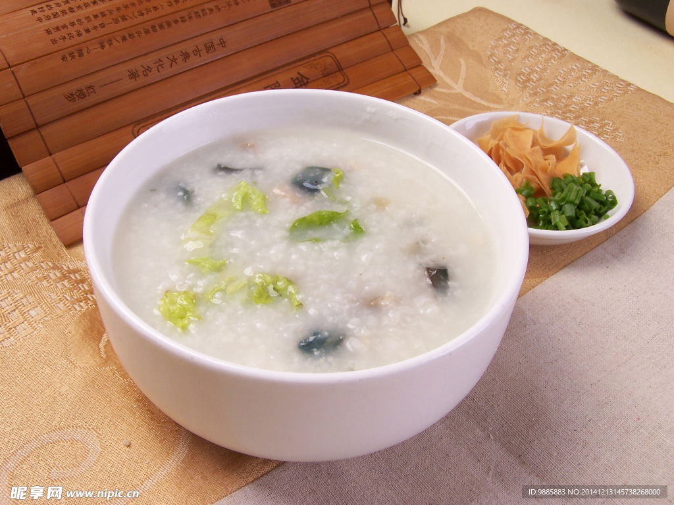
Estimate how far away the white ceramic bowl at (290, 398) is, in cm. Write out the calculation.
Edge pixels: (85, 258), (528, 258)
Actual span: about 17.4 cm
Apparent span = 528 - 85 = 443 px
Focal length: about 740 px
Depth = focal length * actual span / apparent span = 740 * 17.4 / 443 = 29.1 cm
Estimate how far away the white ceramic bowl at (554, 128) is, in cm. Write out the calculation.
Edge pixels: (491, 111), (579, 240)
Actual span: about 7.8 cm
Apparent span = sqrt((579 - 491)^2 + (240 - 111)^2) = 156 px
Depth = focal length * actual span / apparent span = 740 * 7.8 / 156 = 37.0 cm
